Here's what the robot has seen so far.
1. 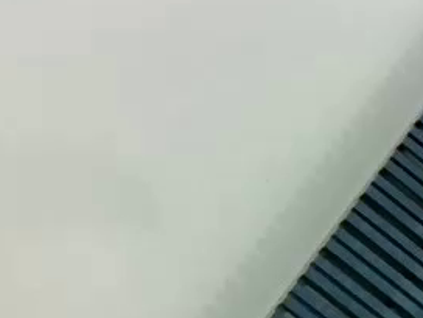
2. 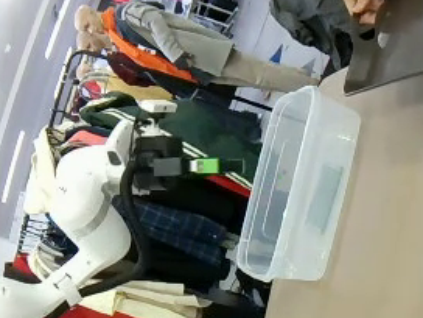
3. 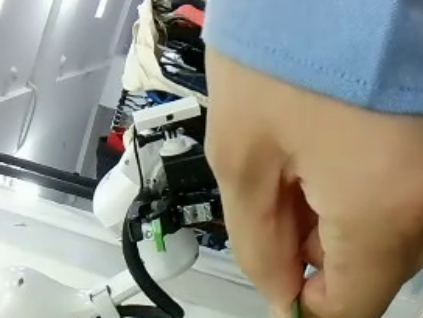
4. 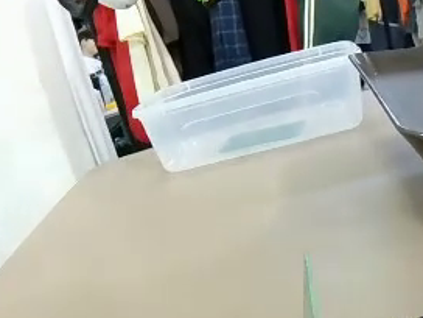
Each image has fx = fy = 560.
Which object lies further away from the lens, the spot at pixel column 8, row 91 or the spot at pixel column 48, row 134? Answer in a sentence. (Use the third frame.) The spot at pixel column 48, row 134, it's more distant.
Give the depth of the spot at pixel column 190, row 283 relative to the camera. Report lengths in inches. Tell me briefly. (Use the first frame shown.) About 10.0 in from the camera.
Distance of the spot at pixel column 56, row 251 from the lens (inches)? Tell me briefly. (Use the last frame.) Around 25.2 in.
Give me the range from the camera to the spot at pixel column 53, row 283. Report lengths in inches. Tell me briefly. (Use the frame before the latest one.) About 31.2 in from the camera.
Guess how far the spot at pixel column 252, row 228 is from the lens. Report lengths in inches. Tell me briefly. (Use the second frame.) 40.2 in or so.
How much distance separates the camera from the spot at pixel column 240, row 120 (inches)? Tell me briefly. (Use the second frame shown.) Roughly 86.5 in.
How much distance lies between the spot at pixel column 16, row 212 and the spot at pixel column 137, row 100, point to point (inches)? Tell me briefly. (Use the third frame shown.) About 24.7 in apart.
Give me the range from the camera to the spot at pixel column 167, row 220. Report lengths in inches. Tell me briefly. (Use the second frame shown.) Roughly 79.2 in.
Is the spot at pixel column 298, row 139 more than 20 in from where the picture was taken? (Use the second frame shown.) yes
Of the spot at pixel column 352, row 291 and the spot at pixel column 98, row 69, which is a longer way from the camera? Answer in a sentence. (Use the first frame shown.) The spot at pixel column 98, row 69 is further away.
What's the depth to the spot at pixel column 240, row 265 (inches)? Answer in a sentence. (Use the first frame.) I'd say 10.1 in.
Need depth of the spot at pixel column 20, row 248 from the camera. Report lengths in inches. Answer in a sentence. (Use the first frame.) It's roughly 10.2 in from the lens.
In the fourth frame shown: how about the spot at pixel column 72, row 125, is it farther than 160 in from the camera no
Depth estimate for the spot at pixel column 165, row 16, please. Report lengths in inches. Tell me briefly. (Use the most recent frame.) Maybe 78.2 in.
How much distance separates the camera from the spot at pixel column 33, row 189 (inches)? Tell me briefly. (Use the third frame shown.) Roughly 103.2 in from the viewpoint.
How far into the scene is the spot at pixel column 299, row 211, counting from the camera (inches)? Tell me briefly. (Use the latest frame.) Maybe 20.6 in.
